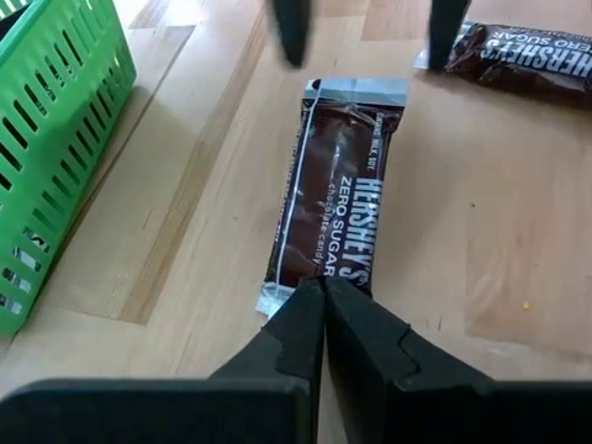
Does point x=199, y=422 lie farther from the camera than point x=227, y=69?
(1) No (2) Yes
1
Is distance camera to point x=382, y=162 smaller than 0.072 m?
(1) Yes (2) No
2
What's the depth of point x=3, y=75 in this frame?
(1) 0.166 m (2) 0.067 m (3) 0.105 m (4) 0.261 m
3
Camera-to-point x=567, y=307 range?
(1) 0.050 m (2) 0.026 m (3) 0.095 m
3
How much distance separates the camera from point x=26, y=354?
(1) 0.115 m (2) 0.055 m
1
